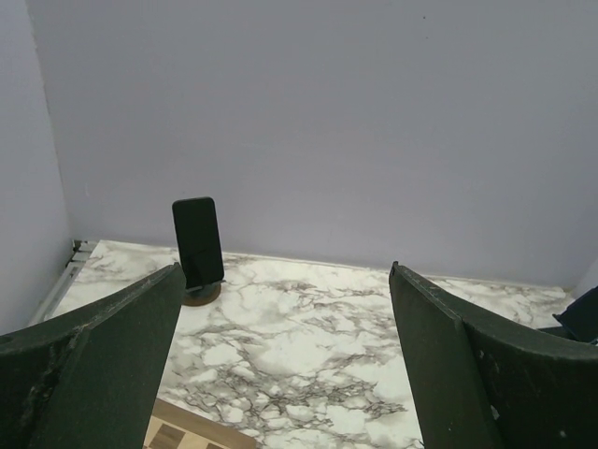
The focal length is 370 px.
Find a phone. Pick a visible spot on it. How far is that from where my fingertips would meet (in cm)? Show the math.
Where the fingertips would meet: at (285, 275), depth ≈ 14.9 cm
Phone: at (196, 224), depth ≈ 60.2 cm
Ahead = object depth − fingertip depth = 60.2 − 14.9 = 45.3 cm
Right of the fingertips ≈ -16.6 cm
Down from the fingertips ≈ -2.7 cm
Total distance = √(ahead² + right² + down²) = √(45.3² + (-16.6)² + (-2.7)²) = 48.3 cm
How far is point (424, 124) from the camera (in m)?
0.666
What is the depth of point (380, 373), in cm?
59.6
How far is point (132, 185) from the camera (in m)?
0.686
